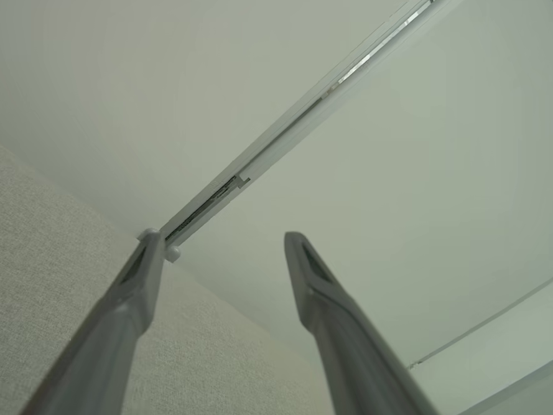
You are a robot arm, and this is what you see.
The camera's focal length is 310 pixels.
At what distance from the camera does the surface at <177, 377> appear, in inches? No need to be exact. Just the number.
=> 11
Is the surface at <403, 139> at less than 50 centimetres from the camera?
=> no
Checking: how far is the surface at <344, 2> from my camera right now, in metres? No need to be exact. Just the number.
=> 0.63
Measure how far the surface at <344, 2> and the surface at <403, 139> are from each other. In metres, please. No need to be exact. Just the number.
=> 0.34
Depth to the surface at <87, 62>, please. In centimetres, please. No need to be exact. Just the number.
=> 54
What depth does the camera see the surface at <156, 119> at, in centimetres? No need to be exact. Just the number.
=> 63
